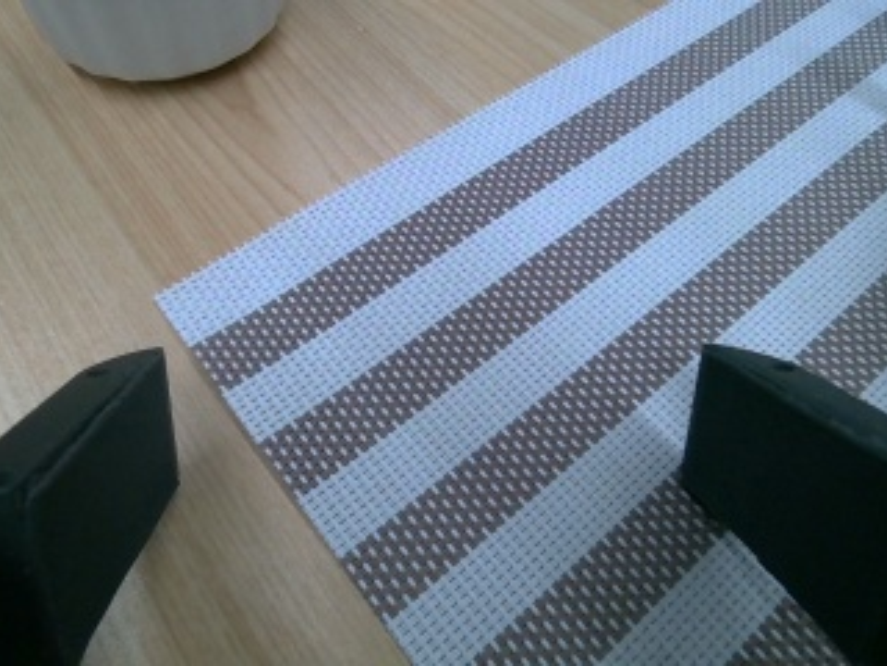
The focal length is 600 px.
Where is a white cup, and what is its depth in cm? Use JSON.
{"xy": [156, 31], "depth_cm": 12.8}
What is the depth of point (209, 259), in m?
0.119
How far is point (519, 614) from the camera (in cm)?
8.9
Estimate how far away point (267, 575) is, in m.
0.091
